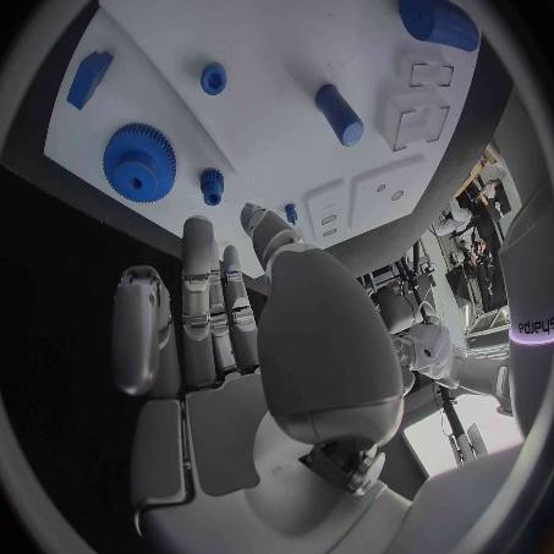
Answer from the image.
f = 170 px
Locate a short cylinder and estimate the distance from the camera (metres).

(x=339, y=113), 0.072 meters

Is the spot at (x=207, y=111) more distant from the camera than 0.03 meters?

Yes

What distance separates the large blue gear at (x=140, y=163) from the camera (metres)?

Roughly 0.078 meters

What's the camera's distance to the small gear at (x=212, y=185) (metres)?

Roughly 0.123 meters

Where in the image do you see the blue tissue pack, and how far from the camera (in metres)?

I don't see the blue tissue pack anywhere in the frame.

